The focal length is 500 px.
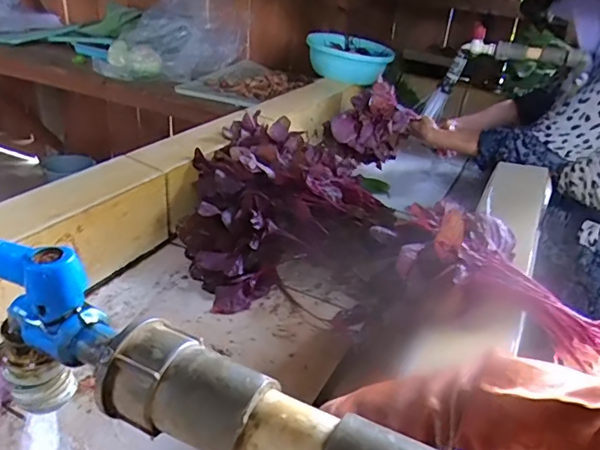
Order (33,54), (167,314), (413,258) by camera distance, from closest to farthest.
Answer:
1. (413,258)
2. (167,314)
3. (33,54)

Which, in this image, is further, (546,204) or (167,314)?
(546,204)

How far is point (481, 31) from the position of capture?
112.9 cm

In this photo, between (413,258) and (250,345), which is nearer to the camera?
(413,258)

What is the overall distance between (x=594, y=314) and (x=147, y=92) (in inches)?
59.57

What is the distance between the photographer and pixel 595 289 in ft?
3.81

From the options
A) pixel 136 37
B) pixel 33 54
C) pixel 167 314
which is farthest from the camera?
pixel 33 54

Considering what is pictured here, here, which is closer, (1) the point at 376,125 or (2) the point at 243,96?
(1) the point at 376,125

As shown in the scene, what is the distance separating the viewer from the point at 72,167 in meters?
2.61

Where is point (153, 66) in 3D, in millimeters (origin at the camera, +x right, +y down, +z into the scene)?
(-514, -557, 1760)

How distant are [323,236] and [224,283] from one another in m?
0.21

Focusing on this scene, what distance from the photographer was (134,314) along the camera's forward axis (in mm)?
770

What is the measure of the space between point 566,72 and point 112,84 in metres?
1.47

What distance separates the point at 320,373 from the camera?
2.302ft

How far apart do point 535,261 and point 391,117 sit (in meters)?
0.49

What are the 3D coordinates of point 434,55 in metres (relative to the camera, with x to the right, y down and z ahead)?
(0.496, -0.627, 1.856)

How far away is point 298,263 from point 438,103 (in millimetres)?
662

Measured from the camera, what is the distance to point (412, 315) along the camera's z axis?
2.043ft

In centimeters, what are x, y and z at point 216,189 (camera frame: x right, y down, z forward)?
(-15.0, -6.3, 90.6)

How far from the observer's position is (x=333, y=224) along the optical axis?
940 millimetres

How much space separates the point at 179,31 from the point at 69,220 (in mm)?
1299

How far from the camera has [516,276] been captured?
0.58 m

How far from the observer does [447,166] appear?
1.42m
